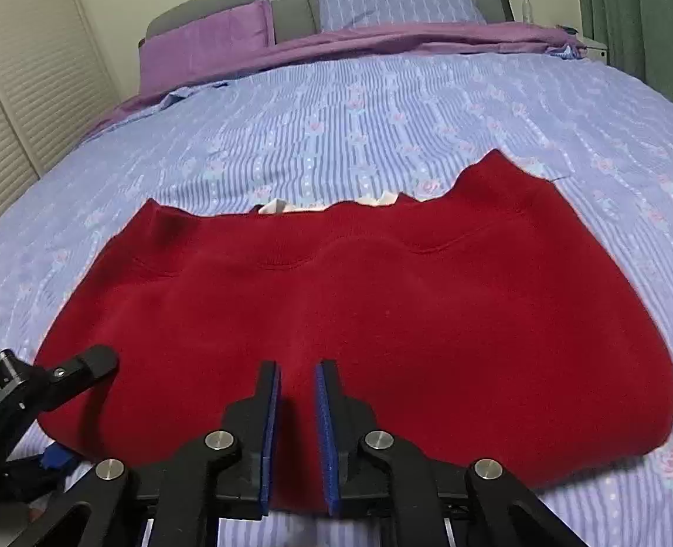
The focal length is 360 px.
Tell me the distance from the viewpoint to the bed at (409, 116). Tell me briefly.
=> Roughly 40.9 cm.
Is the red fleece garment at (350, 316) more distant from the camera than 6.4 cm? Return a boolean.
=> True
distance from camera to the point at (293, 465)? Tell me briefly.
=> Around 12.0 cm.
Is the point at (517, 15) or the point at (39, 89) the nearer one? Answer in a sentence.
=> The point at (39, 89) sits closer.
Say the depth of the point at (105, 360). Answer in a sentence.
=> It's about 15.5 cm away.
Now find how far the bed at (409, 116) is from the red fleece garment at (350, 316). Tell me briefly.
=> Just about 33.9 cm.
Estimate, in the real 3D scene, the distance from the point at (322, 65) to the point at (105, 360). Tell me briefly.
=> Around 74.2 cm, point to point.
